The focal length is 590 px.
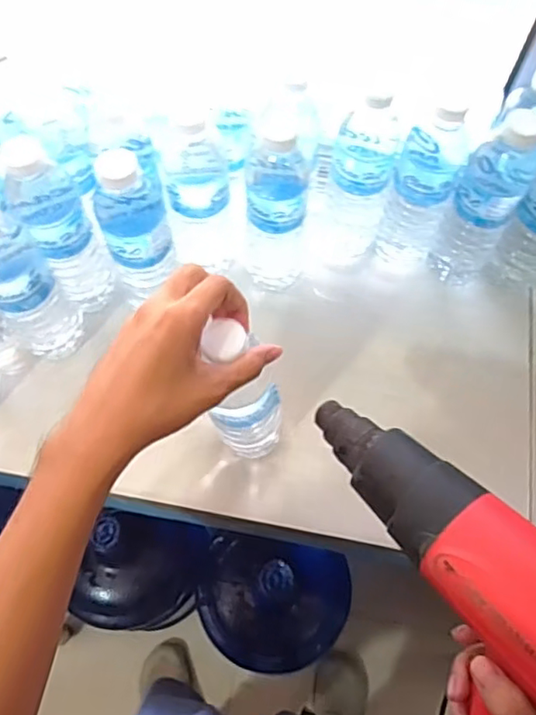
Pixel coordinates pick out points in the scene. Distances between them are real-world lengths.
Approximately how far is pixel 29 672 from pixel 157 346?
19.3 centimetres

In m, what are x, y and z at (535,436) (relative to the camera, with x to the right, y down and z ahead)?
(0.264, 0.078, 0.586)

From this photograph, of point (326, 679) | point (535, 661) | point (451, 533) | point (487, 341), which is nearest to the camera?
point (535, 661)

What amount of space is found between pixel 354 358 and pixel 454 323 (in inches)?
4.35

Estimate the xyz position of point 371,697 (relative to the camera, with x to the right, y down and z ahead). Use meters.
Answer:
(0.210, 0.686, 1.208)

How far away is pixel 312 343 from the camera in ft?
2.047

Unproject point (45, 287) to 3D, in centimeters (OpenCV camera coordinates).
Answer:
(-18.9, -6.0, 50.7)

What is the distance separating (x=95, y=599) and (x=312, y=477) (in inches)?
22.38

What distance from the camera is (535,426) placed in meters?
0.590

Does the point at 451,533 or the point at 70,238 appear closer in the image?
the point at 451,533

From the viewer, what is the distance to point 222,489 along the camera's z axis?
554 millimetres

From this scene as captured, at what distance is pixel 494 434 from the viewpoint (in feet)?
1.900

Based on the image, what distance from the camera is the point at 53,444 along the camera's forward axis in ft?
1.136

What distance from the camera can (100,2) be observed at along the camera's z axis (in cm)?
67.5

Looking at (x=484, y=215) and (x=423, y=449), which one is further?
(x=484, y=215)

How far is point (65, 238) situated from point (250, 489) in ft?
0.921

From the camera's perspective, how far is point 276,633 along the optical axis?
94.5 centimetres

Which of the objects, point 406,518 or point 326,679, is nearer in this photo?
point 406,518

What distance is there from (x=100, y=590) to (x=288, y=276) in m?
0.617

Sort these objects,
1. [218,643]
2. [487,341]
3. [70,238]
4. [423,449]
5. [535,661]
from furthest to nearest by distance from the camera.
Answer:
[218,643] > [487,341] > [70,238] > [423,449] > [535,661]

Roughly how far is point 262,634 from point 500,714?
68.2cm

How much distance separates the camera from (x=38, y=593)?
325 mm

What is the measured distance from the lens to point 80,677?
3.997 ft
